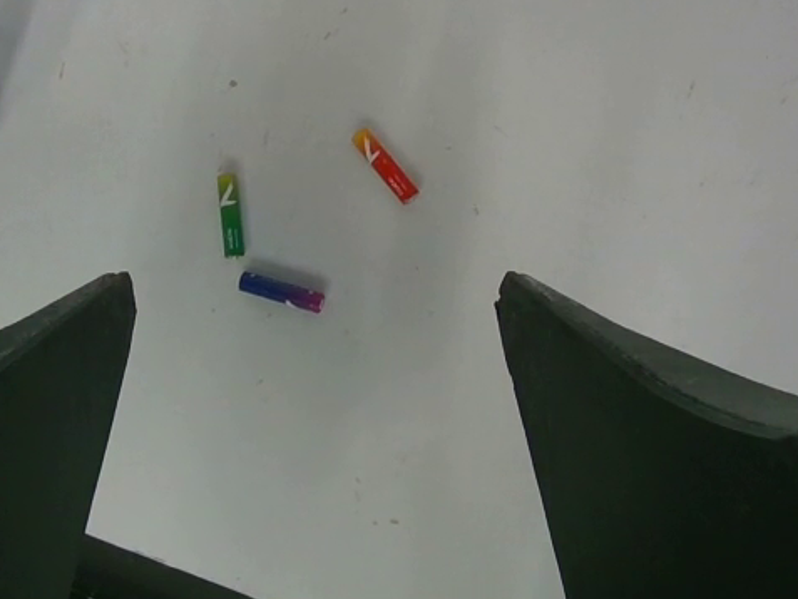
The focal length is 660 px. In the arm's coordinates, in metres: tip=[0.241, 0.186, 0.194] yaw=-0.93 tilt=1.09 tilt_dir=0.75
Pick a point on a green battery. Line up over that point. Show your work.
Green battery: at (228, 183)
Going straight down, the gripper lands at: (397, 315)
Offset right in the image ~ -0.084 m
Offset up in the image ~ 0.069 m
Image right, in the arm's axes = (cos(yaw), sin(yaw)) = (cos(-0.93), sin(-0.93)) = (0.598, -0.802)
Image up, in the arm's axes = (-sin(yaw), cos(yaw)) = (0.802, 0.598)
Move = offset right * image right + offset up * image up = -0.084 * (0.598, -0.802) + 0.069 * (0.802, 0.598) = (0.005, 0.109) m
Target = tip + move = (0.241, 0.186) + (0.005, 0.109) = (0.246, 0.295) m
Distance to move = sqrt(0.005**2 + 0.109**2) = 0.109 m
Lined up to begin with (within 0.02 m)? 0.109 >= 0.02, so no
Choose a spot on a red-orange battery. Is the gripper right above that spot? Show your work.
Red-orange battery: at (365, 141)
Going straight down, the gripper lands at: (397, 315)
Offset right in the image ~ -0.012 m
Offset up in the image ~ 0.085 m
Image right, in the arm's axes = (cos(yaw), sin(yaw)) = (cos(-0.93), sin(-0.93)) = (0.598, -0.802)
Image up, in the arm's axes = (-sin(yaw), cos(yaw)) = (0.802, 0.598)
Move = offset right * image right + offset up * image up = -0.012 * (0.598, -0.802) + 0.085 * (0.802, 0.598) = (0.061, 0.060) m
Target = tip + move = (0.241, 0.186) + (0.061, 0.060) = (0.302, 0.246) m
Distance to move = sqrt(0.061**2 + 0.060**2) = 0.086 m
Lined up (within 0.02 m)? 0.086 >= 0.02, so no
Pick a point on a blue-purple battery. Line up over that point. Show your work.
Blue-purple battery: at (268, 288)
Going straight down, the gripper lands at: (397, 315)
Offset right in the image ~ -0.062 m
Offset up in the image ~ 0.014 m
Image right, in the arm's axes = (cos(yaw), sin(yaw)) = (cos(-0.93), sin(-0.93)) = (0.598, -0.802)
Image up, in the arm's axes = (-sin(yaw), cos(yaw)) = (0.802, 0.598)
Move = offset right * image right + offset up * image up = -0.062 * (0.598, -0.802) + 0.014 * (0.802, 0.598) = (-0.026, 0.058) m
Target = tip + move = (0.241, 0.186) + (-0.026, 0.058) = (0.215, 0.244) m
Distance to move = sqrt((-0.026)**2 + 0.058**2) = 0.064 m
Lined up to begin with (within 0.02 m)? 0.064 >= 0.02, so no
